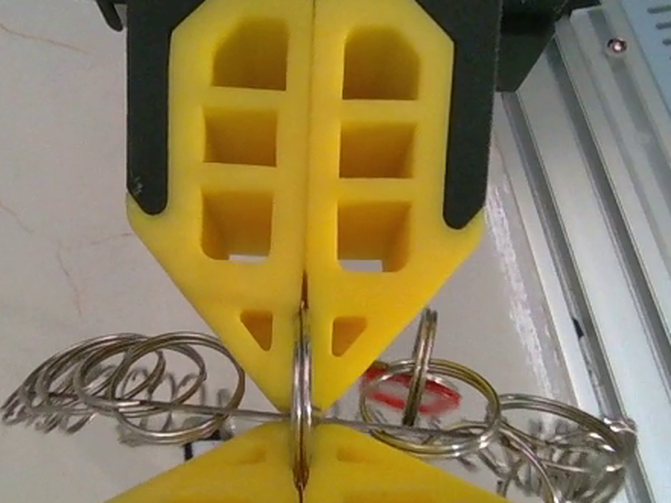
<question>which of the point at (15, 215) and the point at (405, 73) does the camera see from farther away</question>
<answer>the point at (15, 215)</answer>
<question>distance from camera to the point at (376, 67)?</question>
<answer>roughly 88 millimeters</answer>
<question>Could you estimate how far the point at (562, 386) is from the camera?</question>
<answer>roughly 266 millimeters</answer>
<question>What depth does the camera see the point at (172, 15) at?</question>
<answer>roughly 82 millimeters</answer>
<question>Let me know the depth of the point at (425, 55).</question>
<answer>roughly 83 millimeters</answer>
